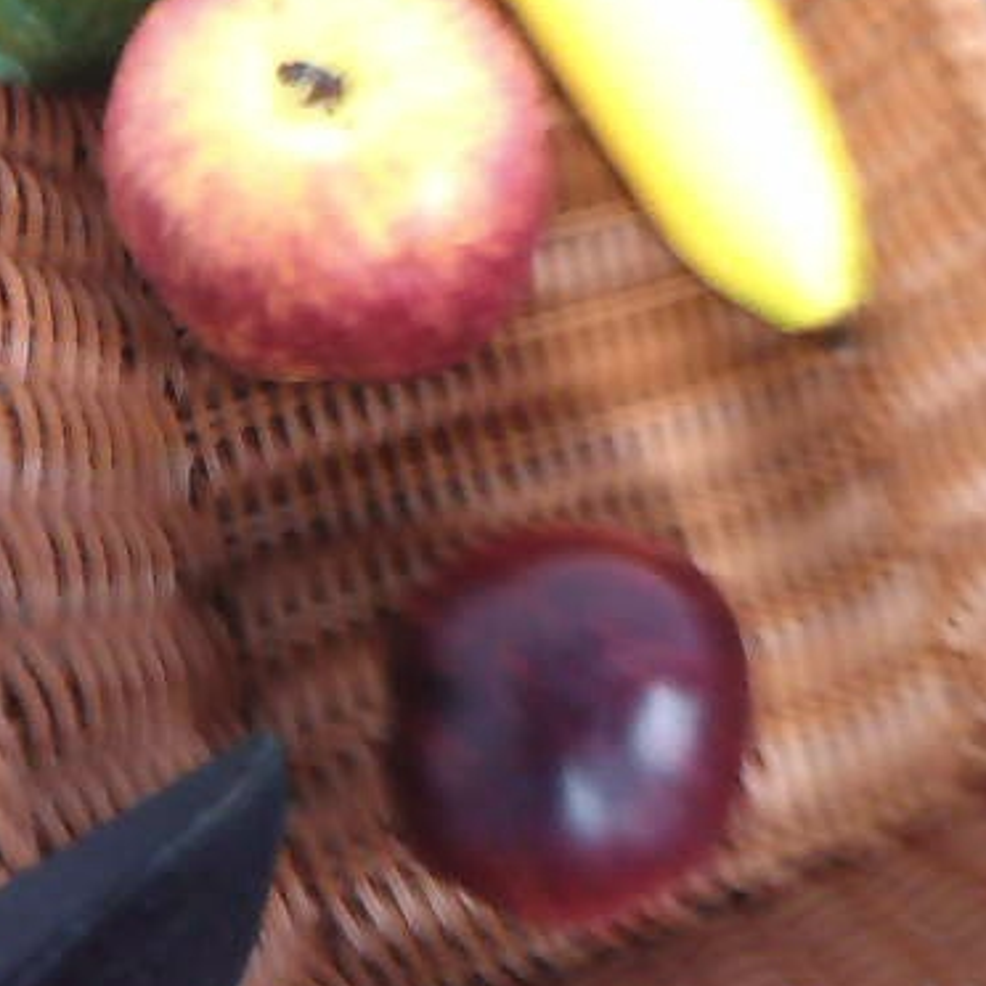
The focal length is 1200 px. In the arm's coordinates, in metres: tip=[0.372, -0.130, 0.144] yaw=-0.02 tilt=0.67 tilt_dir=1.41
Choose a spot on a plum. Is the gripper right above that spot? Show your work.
Plum: at (571, 722)
Spot straight below the gripper: (645, 785)
Offset right in the image ≈ -0.010 m
Offset up in the image ≈ 0.009 m
Image right, in the arm's axes = (cos(yaw), sin(yaw)) = (cos(-0.02), sin(-0.02)) = (1.000, -0.020)
Image up, in the arm's axes = (-sin(yaw), cos(yaw)) = (0.020, 1.000)
Move = offset right · image right + offset up · image up = -0.010 · (1.000, -0.020) + 0.009 · (0.020, 1.000) = (-0.010, 0.009) m
Goal = tip + move = (0.372, -0.130) + (-0.010, 0.009) = (0.362, -0.121) m
Length of the move = √((-0.010)² + 0.009²) = 0.013 m
Lined up (within 0.02 m)? 0.013 < 0.02, so yes
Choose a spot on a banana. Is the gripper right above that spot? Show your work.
Banana: at (642, 59)
Spot straight below the gripper: (645, 785)
Offset right in the image ≈ 0.001 m
Offset up in the image ≈ 0.126 m
Image right, in the arm's axes = (cos(yaw), sin(yaw)) = (cos(-0.02), sin(-0.02)) = (1.000, -0.020)
Image up, in the arm's axes = (-sin(yaw), cos(yaw)) = (0.020, 1.000)
Move = offset right · image right + offset up · image up = 0.001 · (1.000, -0.020) + 0.126 · (0.020, 1.000) = (0.004, 0.126) m
Goal = tip + move = (0.372, -0.130) + (0.004, 0.126) = (0.376, -0.004) m
Length of the move = √(0.004² + 0.126²) = 0.126 m
Lined up (within 0.02 m)? 0.126 ≥ 0.02, so no
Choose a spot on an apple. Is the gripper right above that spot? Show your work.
Apple: at (324, 152)
Spot straight below the gripper: (645, 785)
Offset right in the image ≈ -0.047 m
Offset up in the image ≈ 0.087 m
Image right, in the arm's axes = (cos(yaw), sin(yaw)) = (cos(-0.02), sin(-0.02)) = (1.000, -0.020)
Image up, in the arm's axes = (-sin(yaw), cos(yaw)) = (0.020, 1.000)
Move = offset right · image right + offset up · image up = -0.047 · (1.000, -0.020) + 0.087 · (0.020, 1.000) = (-0.045, 0.088) m
Goal = tip + move = (0.372, -0.130) + (-0.045, 0.088) = (0.327, -0.042) m
Length of the move = √((-0.045)² + 0.088²) = 0.099 m
Lined up (within 0.02 m)? 0.099 ≥ 0.02, so no
